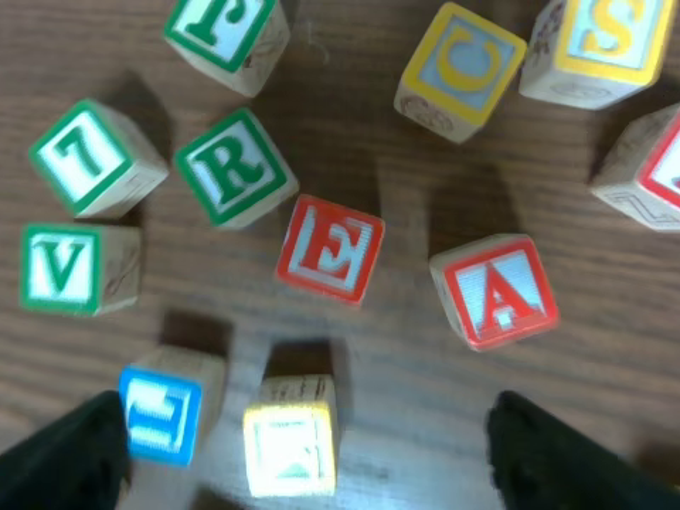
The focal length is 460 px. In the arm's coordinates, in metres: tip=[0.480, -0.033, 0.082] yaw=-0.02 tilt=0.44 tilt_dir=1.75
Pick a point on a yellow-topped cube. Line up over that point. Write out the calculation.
Yellow-topped cube: at (289, 418)
Going straight down, the gripper lands at: (321, 336)
Error right in the picture ≈ -0.010 m
Error up in the picture ≈ -0.022 m
Picture right, in the arm's axes = (cos(yaw), sin(yaw)) = (cos(-0.02), sin(-0.02)) = (1.000, -0.020)
Picture up, in the arm's axes = (-sin(yaw), cos(yaw)) = (0.020, 1.000)
Move = error right × picture right + error up × picture up = -0.010 × (1.000, -0.020) + (-0.022) × (0.020, 1.000) = (-0.010, -0.022) m
Target = tip + move = (0.480, -0.033) + (-0.010, -0.022) = (0.470, -0.055) m
Distance to move = √((-0.010)² + (-0.022)²) = 0.024 m
Already lined up (within 0.02 m)? 0.024 ≥ 0.02, so no
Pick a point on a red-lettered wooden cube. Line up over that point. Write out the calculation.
Red-lettered wooden cube: at (333, 241)
Going straight down, the gripper lands at: (321, 336)
Error right in the picture ≈ 0.005 m
Error up in the picture ≈ 0.037 m
Picture right, in the arm's axes = (cos(yaw), sin(yaw)) = (cos(-0.02), sin(-0.02)) = (1.000, -0.020)
Picture up, in the arm's axes = (-sin(yaw), cos(yaw)) = (0.020, 1.000)
Move = error right × picture right + error up × picture up = 0.005 × (1.000, -0.020) + 0.037 × (0.020, 1.000) = (0.006, 0.037) m
Target = tip + move = (0.480, -0.033) + (0.006, 0.037) = (0.486, 0.004) m
Distance to move = √(0.006² + 0.037²) = 0.037 m
Already lined up (within 0.02 m)? 0.037 ≥ 0.02, so no
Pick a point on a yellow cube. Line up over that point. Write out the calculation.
Yellow cube: at (468, 55)
Going straight down, the gripper lands at: (321, 336)
Error right in the picture ≈ 0.046 m
Error up in the picture ≈ 0.095 m
Picture right, in the arm's axes = (cos(yaw), sin(yaw)) = (cos(-0.02), sin(-0.02)) = (1.000, -0.020)
Picture up, in the arm's axes = (-sin(yaw), cos(yaw)) = (0.020, 1.000)
Move = error right × picture right + error up × picture up = 0.046 × (1.000, -0.020) + 0.095 × (0.020, 1.000) = (0.048, 0.094) m
Target = tip + move = (0.480, -0.033) + (0.048, 0.094) = (0.528, 0.061) m
Distance to move = √(0.048² + 0.094²) = 0.106 m
Already lined up (within 0.02 m)? 0.106 ≥ 0.02, so no
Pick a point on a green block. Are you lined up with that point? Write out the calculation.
Green block: at (233, 165)
Going straight down, the gripper lands at: (321, 336)
Error right in the picture ≈ -0.028 m
Error up in the picture ≈ 0.062 m
Picture right, in the arm's axes = (cos(yaw), sin(yaw)) = (cos(-0.02), sin(-0.02)) = (1.000, -0.020)
Picture up, in the arm's axes = (-sin(yaw), cos(yaw)) = (0.020, 1.000)
Move = error right × picture right + error up × picture up = -0.028 × (1.000, -0.020) + 0.062 × (0.020, 1.000) = (-0.027, 0.063) m
Target = tip + move = (0.480, -0.033) + (-0.027, 0.063) = (0.453, 0.030) m
Distance to move = √((-0.027)² + 0.063²) = 0.069 m
Lined up (within 0.02 m)? 0.069 ≥ 0.02, so no
